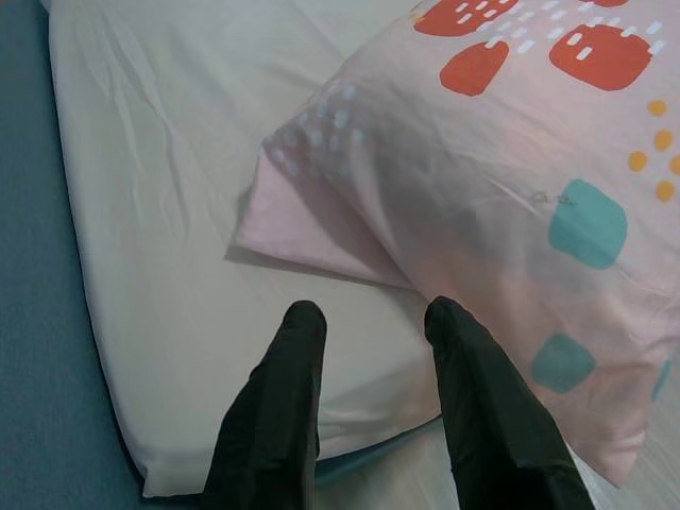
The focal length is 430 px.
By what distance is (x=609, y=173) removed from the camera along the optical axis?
0.285m

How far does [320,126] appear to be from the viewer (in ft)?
1.230

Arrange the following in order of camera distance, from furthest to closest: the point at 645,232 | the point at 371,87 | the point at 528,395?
the point at 371,87 → the point at 645,232 → the point at 528,395

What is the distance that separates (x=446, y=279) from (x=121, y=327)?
11.44 inches

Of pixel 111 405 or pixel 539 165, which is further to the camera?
pixel 111 405

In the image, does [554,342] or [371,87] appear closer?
[554,342]

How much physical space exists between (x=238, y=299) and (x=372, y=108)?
0.671 feet

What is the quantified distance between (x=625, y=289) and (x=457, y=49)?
0.213 m

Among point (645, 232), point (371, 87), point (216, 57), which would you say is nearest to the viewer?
point (645, 232)

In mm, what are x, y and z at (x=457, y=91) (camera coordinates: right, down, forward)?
(84, -121, 323)

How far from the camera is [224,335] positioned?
1.270ft

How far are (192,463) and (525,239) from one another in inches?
12.31

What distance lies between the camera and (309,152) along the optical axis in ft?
1.276

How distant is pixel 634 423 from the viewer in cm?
28.2

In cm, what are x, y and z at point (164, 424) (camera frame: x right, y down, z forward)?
(-14.5, 13.7, 35.7)

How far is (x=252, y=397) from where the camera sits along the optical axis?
0.238 feet

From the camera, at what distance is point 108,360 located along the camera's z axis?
38.6 centimetres

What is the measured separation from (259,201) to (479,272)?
0.215 meters

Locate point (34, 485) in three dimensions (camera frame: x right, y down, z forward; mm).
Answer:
(-199, 147, 285)

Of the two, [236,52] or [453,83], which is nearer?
[453,83]

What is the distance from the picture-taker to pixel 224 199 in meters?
0.464

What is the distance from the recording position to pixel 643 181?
0.283 m

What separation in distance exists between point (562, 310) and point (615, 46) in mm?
202
